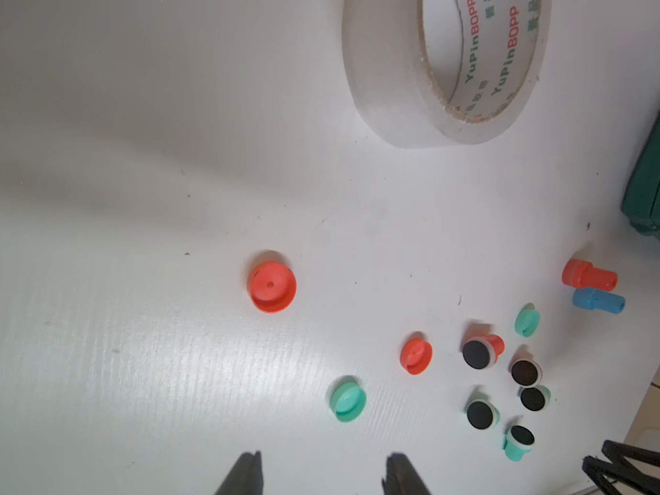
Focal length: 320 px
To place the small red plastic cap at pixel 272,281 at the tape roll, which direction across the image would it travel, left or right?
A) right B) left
A) right
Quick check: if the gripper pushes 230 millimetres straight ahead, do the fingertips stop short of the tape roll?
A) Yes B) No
B) No
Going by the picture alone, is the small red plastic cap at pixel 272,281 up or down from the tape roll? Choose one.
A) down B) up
A) down
